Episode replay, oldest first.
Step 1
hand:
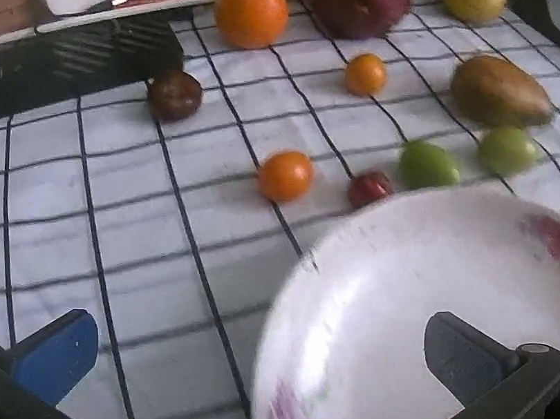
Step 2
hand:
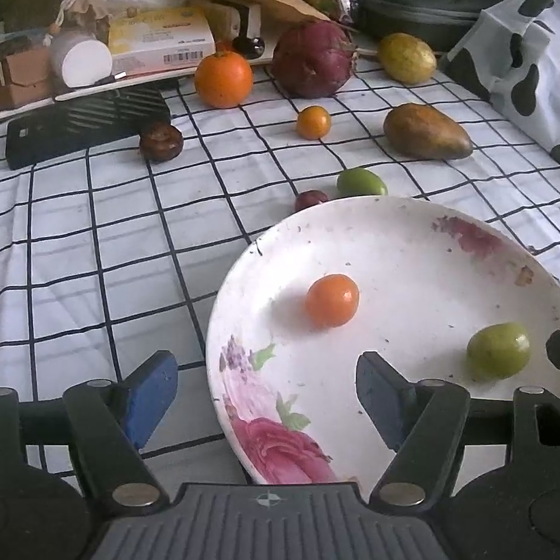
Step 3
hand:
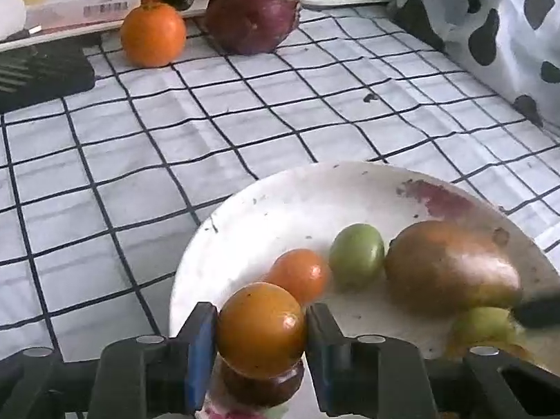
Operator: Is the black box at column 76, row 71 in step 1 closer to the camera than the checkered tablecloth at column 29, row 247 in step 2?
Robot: nope
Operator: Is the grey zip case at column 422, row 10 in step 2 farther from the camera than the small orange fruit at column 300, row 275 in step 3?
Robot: yep
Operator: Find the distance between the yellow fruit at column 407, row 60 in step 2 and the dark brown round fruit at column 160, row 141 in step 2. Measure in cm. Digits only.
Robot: 26.9
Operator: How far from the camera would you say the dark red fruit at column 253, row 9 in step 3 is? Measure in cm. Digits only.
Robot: 38.5
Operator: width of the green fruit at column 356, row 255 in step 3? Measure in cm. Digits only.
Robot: 2.7
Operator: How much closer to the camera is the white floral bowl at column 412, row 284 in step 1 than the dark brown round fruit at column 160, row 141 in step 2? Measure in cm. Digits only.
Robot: 9.4
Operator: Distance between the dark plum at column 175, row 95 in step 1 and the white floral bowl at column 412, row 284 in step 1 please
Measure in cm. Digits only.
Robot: 16.9
